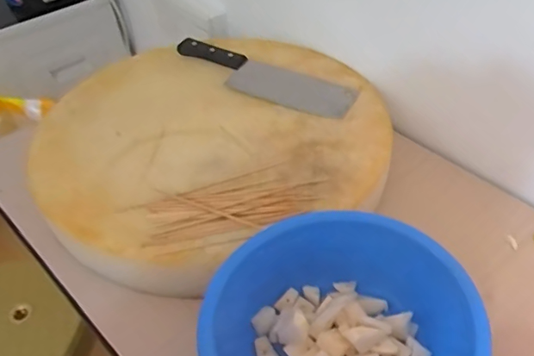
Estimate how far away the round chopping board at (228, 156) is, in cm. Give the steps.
Endpoints: (26, 163), (390, 163)
Actual span: about 44.0 cm
Apparent span = 390 - 26 = 364 px
Focal length: about 480 px
Depth = focal length * actual span / apparent span = 480 * 44.0 / 364 = 58.0 cm
